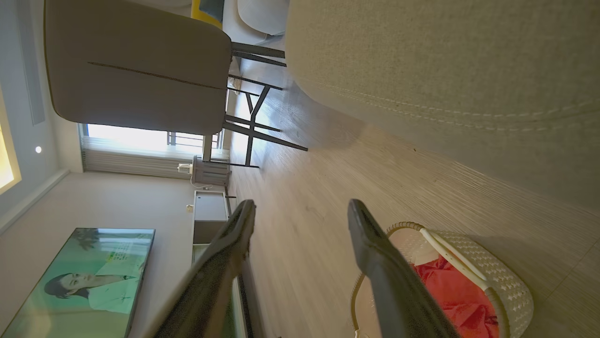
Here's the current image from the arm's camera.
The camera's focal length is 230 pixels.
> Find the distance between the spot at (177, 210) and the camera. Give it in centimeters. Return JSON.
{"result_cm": 322.2}
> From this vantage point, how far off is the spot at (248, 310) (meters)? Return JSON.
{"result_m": 2.021}
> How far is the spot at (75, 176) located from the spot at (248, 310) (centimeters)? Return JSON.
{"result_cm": 339.1}
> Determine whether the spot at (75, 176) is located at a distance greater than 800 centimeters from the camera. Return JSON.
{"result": false}
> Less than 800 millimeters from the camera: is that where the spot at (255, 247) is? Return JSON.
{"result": false}
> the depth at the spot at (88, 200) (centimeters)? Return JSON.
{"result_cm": 300.8}
